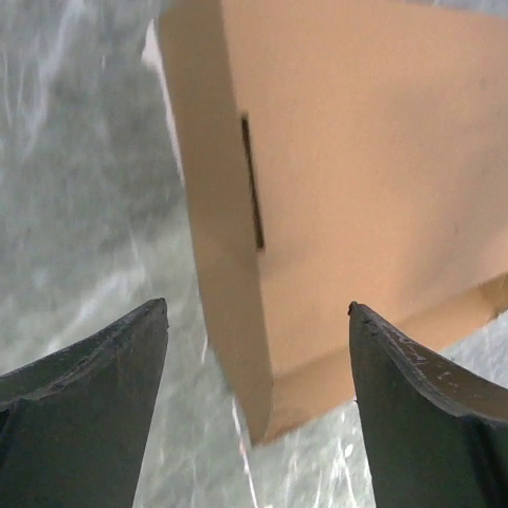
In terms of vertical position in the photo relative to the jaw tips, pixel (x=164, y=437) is further down.
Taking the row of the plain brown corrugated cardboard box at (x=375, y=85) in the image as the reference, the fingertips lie below it.
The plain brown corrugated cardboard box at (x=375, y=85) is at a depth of 0.241 m.
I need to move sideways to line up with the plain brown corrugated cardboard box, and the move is 0.057 m to the right.
